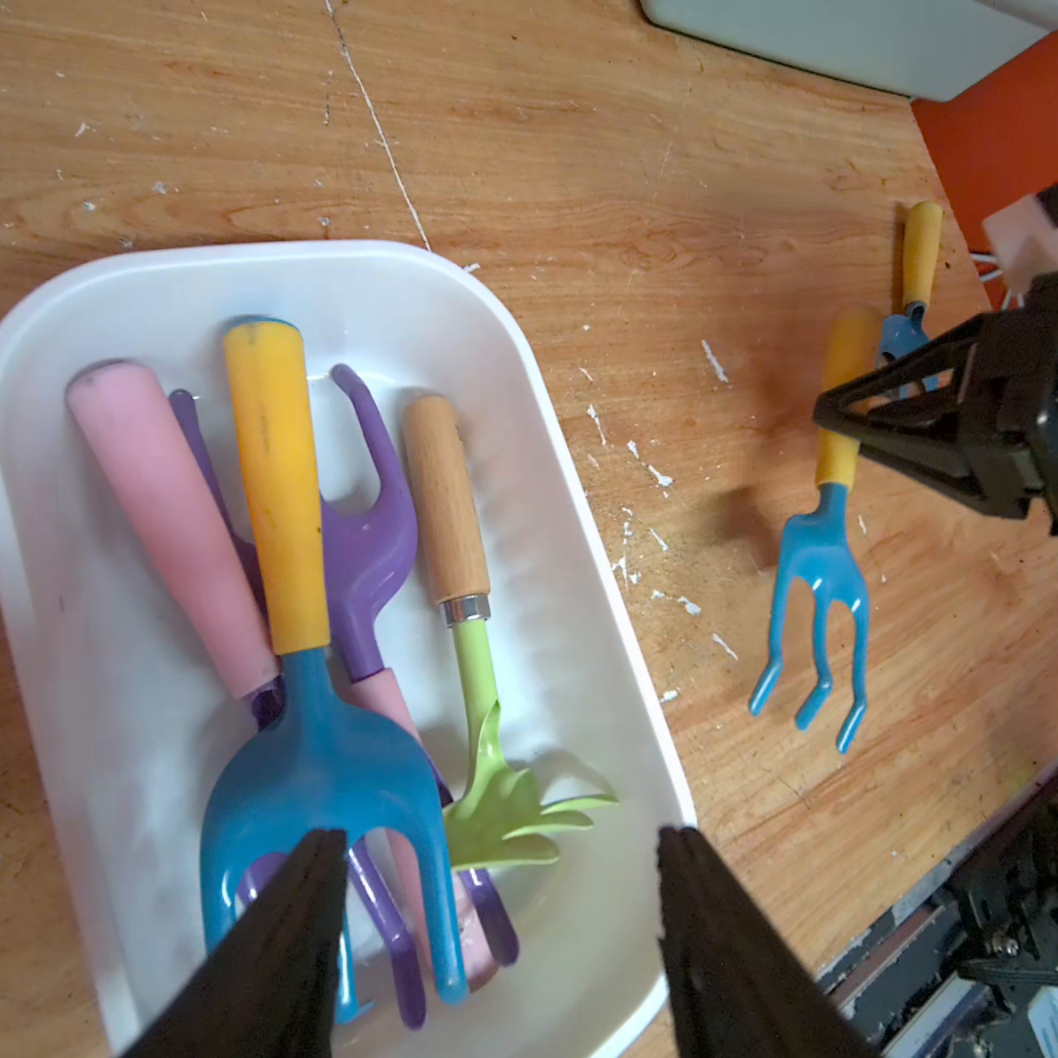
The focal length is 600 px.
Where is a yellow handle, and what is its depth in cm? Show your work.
Pixel: (263, 346)
Opposite edges: (260, 321), (306, 649)
Apparent span = sqrt((306 - 260)**2 + (649 - 321)**2) = 331 px
Physical span ~ 10.0 cm
Distance from the camera = focal length * physical span / apparent span = 600 * 10.0 / 331 = 18.1 cm
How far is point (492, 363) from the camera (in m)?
0.23
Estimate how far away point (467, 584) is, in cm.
22.4
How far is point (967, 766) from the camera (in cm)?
36.9
